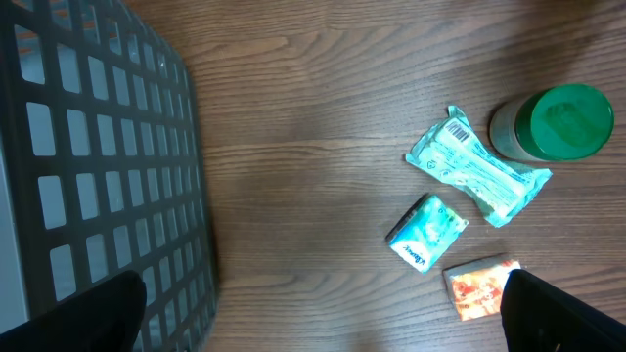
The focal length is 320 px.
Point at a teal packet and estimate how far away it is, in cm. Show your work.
Position in the image: (503, 184)
Opposite edges: (429, 129), (528, 203)
Size in the image = √((528 − 429)² + (203 − 129)²) = 124 px
Actual size ≈ 12.4 cm
Depth = focal length × actual size / size in the image = 320 × 12.4 / 124 = 32.0 cm
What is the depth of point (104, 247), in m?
0.18
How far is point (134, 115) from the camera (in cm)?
23.1
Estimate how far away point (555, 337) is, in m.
0.07
